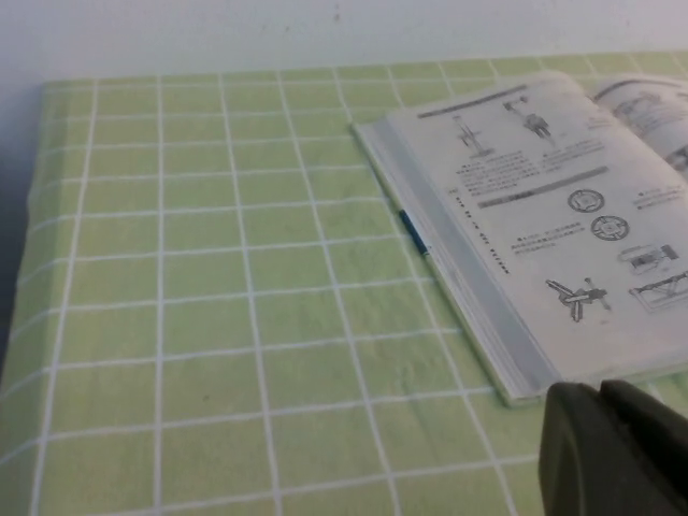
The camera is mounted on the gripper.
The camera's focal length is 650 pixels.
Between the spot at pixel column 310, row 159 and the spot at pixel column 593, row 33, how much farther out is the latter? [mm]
About 168 millimetres
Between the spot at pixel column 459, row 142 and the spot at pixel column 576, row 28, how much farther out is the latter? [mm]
About 151 millimetres
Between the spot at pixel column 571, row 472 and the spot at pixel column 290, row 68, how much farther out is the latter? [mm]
About 483 millimetres
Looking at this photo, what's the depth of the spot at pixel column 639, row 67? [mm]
About 642 millimetres
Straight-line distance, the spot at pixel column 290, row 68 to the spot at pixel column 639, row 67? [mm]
About 346 millimetres
